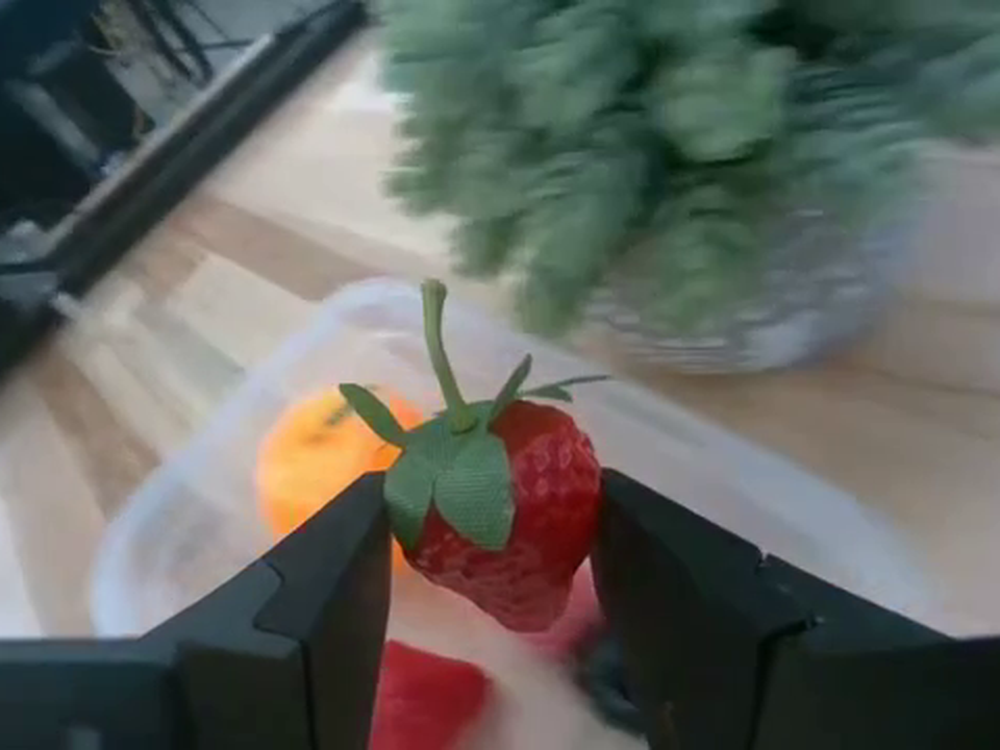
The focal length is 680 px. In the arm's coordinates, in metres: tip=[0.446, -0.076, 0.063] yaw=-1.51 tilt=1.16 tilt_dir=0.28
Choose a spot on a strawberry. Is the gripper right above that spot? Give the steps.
Strawberry: at (494, 501)
Where the gripper would land: (491, 494)
Gap right in the picture ≈ 0.007 m
Gap up in the picture ≈ -0.013 m
Picture right, in the arm's axes = (cos(yaw), sin(yaw)) = (cos(-1.51), sin(-1.51)) = (0.061, -0.998)
Picture up, in the arm's axes = (-sin(yaw), cos(yaw)) = (0.998, 0.061)
Move = gap right · picture right + gap up · picture up = 0.007 · (0.061, -0.998) + (-0.013) · (0.998, 0.061) = (-0.013, -0.008) m
New position = tip + move = (0.446, -0.076) + (-0.013, -0.008) = (0.433, -0.084) m
Distance to move = √((-0.013)² + (-0.008)²) = 0.015 m
Lined up (within 0.02 m)? 0.015 < 0.02, so yes
